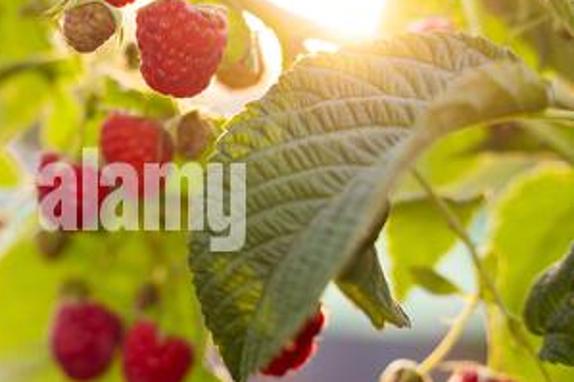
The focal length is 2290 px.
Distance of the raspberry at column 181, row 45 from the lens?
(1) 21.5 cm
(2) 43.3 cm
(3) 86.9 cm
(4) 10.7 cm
2
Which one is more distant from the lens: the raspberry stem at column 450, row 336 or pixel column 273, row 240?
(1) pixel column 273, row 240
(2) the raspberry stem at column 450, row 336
2
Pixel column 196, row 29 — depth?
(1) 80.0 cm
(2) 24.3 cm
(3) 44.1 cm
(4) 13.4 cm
3
